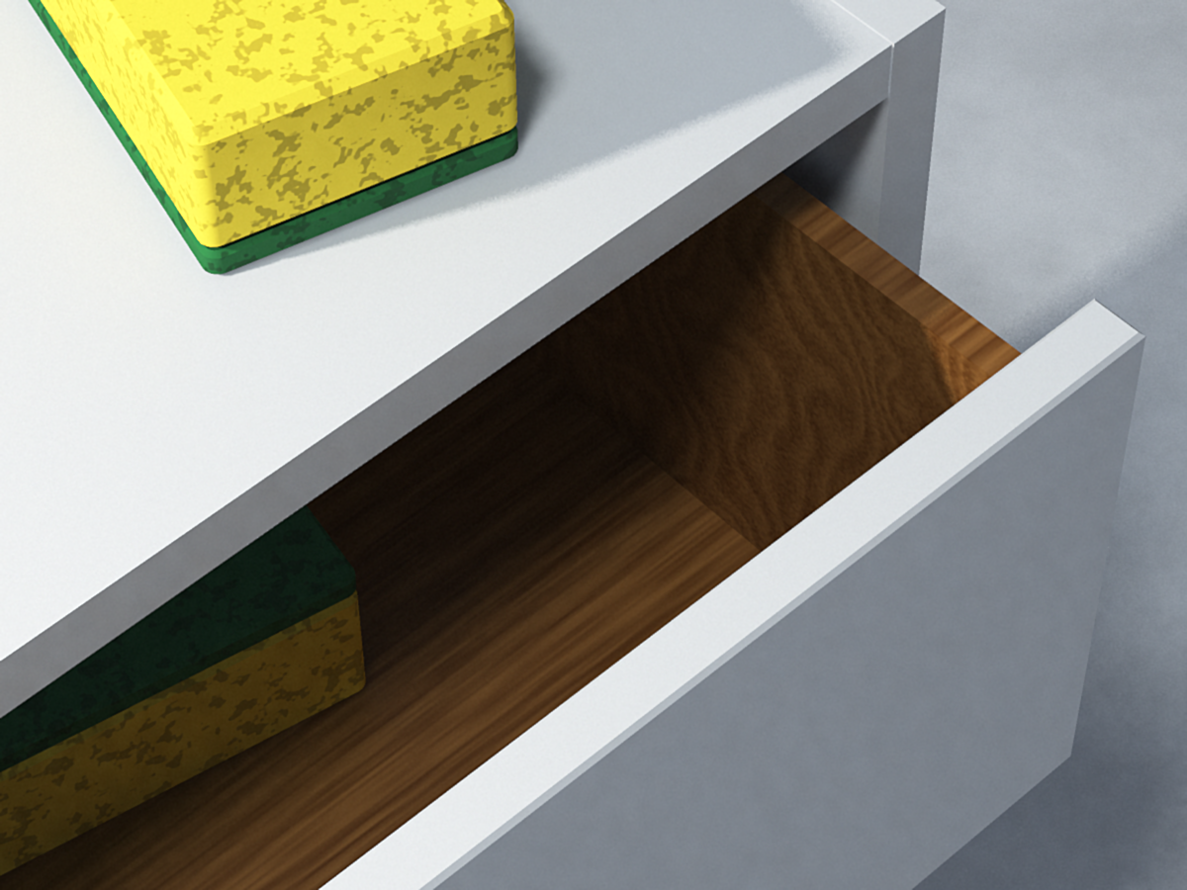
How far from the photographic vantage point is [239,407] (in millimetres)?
582

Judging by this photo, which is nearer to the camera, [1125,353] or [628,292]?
[1125,353]

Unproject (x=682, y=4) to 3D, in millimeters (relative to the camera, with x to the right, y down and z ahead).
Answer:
(16, -80, 641)

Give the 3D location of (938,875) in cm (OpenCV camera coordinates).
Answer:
(10.4, 13.0, 106.3)

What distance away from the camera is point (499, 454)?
2.503 feet

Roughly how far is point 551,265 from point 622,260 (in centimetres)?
1.7

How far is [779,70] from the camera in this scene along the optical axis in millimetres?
631

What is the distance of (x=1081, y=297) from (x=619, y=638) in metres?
0.513

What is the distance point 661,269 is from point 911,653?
12.2 cm

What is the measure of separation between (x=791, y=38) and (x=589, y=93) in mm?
39

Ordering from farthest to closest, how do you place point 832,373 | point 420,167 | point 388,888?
point 832,373 → point 420,167 → point 388,888

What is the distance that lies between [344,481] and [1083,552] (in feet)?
0.591

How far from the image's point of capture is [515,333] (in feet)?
1.973

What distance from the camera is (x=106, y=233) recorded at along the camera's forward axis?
1.990 feet

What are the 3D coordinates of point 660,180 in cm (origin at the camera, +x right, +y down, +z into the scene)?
(1.2, -4.6, 61.4)

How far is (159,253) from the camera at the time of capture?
604mm

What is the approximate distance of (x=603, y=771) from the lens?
561mm

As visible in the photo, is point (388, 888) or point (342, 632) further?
point (342, 632)

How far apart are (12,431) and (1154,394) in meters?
0.667

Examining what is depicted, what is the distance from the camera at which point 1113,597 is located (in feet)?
3.703

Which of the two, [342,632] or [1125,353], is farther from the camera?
[342,632]

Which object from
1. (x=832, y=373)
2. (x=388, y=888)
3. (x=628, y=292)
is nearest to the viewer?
(x=388, y=888)

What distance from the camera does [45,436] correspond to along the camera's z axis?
578mm
